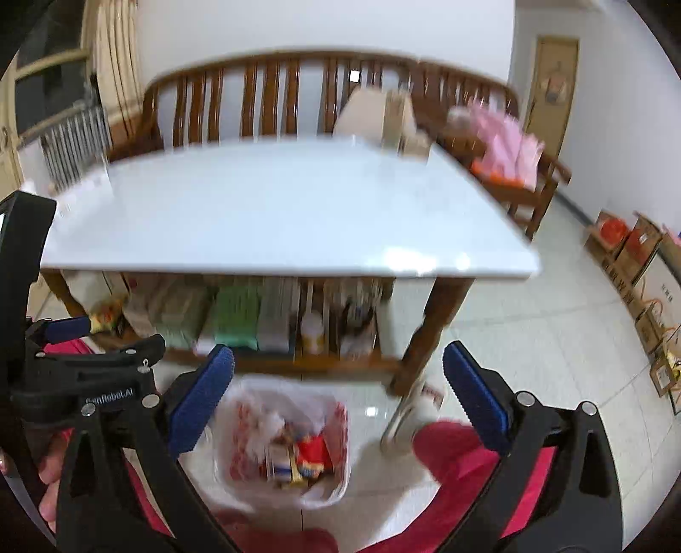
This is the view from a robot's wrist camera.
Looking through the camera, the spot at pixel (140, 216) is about 12.2 inches away.
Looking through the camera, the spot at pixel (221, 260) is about 9.7 inches away.
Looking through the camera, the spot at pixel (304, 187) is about 14.3 inches away.
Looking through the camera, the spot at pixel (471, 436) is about 10.6 inches away.
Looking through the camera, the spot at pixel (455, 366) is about 4.0 inches away.
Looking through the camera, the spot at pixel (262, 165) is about 17.2 inches away.
